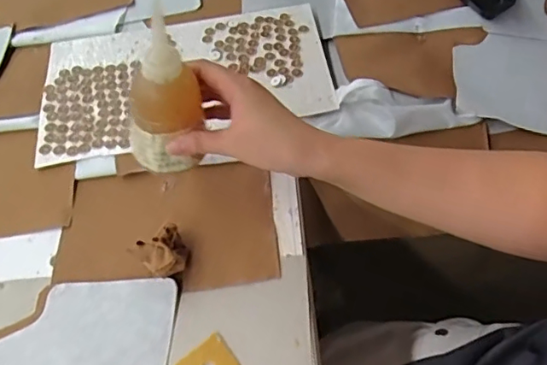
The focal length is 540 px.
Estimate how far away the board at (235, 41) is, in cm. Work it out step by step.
Edge pixels: (39, 107), (325, 54)
Actual span ≈ 33.4 cm
Span in pixels = sqrt((325 - 39)^2 + (107 - 54)^2) = 291 px
Depth = focal length * actual span / span in pixels = 540 * 33.4 / 291 = 62.0 cm
